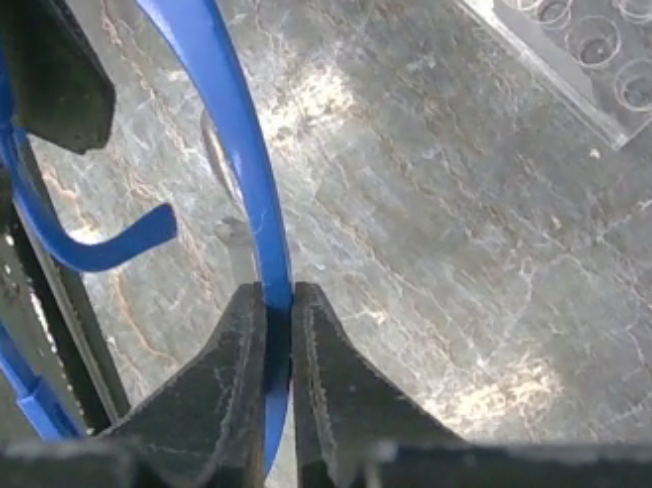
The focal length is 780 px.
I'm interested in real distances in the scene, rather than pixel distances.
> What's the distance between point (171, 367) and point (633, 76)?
About 8.4 in.
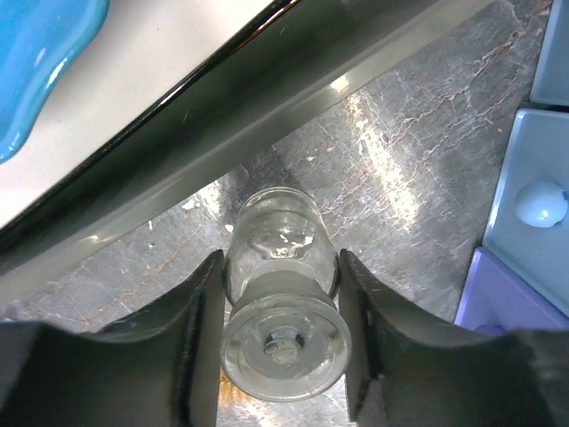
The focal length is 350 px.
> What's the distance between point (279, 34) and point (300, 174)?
About 2.5 in.
